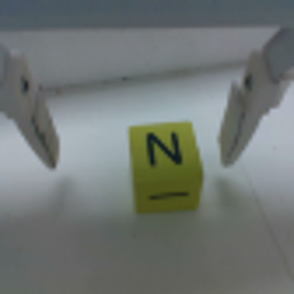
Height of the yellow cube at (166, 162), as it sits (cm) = 3.3
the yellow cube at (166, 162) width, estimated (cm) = 3.4
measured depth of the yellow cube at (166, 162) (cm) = 17.9
